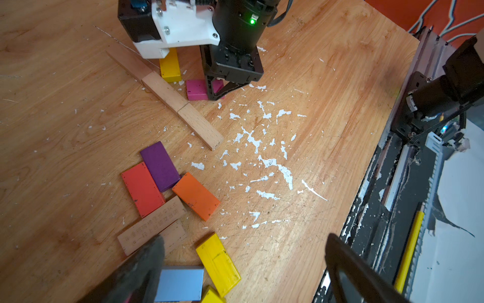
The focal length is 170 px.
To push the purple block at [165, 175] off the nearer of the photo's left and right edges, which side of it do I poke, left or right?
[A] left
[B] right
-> [B] right
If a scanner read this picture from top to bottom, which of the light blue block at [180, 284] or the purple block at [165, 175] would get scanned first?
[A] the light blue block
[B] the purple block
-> [B] the purple block
